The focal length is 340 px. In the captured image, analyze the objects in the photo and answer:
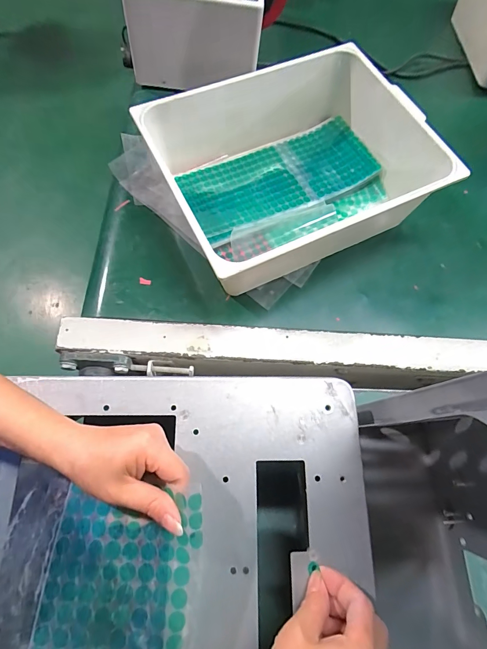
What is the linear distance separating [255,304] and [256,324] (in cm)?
3.3

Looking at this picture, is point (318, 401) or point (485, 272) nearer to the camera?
point (318, 401)

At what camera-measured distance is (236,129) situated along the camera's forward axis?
53.5 centimetres

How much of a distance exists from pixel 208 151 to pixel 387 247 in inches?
12.65

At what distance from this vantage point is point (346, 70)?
0.539 m

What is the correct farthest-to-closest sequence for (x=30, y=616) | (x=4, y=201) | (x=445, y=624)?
(x=4, y=201), (x=445, y=624), (x=30, y=616)

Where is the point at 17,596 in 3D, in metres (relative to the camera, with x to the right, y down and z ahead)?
(-0.163, 0.197, 0.247)

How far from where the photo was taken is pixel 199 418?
311mm

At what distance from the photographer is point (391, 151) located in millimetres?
524

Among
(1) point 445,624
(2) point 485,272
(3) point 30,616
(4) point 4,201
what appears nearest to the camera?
(3) point 30,616

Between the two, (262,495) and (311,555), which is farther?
(262,495)

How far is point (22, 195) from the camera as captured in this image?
4.484 feet

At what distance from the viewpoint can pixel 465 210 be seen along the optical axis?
58.5 centimetres

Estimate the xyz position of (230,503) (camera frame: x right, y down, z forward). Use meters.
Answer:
(-0.011, 0.151, 0.289)

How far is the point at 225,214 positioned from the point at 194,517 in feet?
1.344

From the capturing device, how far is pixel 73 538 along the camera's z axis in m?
0.253

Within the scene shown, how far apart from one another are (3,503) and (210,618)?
0.623ft

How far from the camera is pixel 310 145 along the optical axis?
58.7 centimetres

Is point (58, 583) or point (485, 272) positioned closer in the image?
point (58, 583)

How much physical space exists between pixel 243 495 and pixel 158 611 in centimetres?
9.6

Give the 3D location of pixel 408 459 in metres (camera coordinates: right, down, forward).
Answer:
(0.208, 0.171, 0.433)

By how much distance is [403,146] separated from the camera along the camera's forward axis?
19.77 inches

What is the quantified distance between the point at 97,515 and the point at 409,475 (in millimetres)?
364
